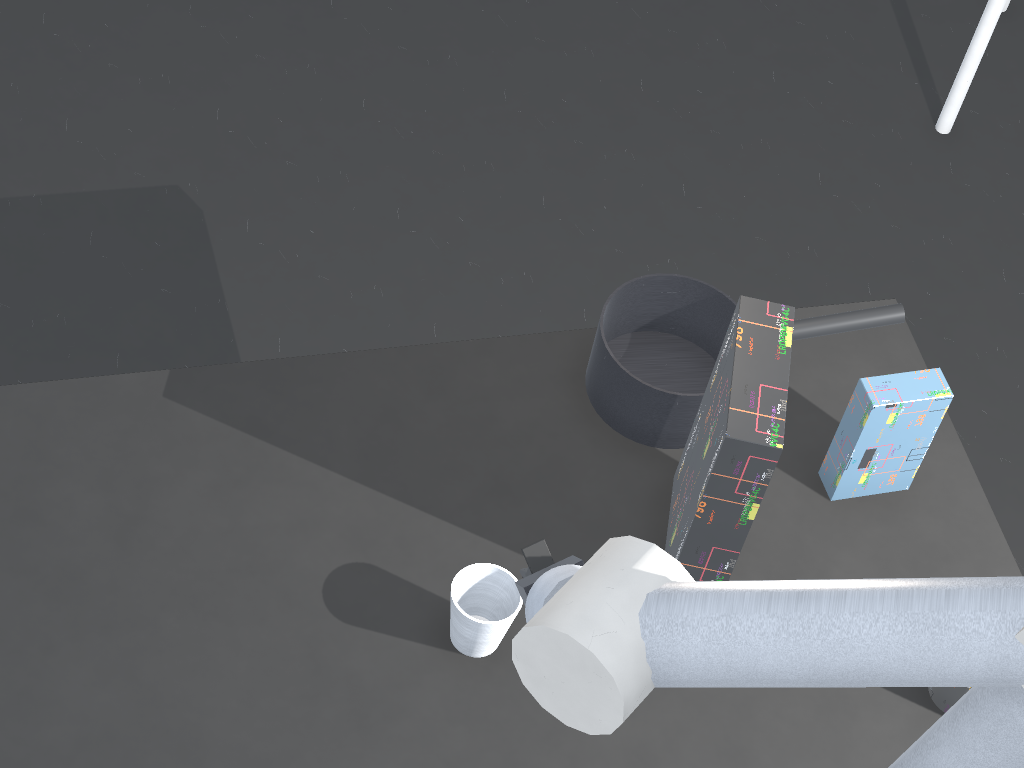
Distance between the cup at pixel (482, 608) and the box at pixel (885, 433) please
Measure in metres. 0.46 meters
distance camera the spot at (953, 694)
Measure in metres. 2.52 meters
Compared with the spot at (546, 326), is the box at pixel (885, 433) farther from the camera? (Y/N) N
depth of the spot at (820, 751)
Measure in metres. 2.49 meters
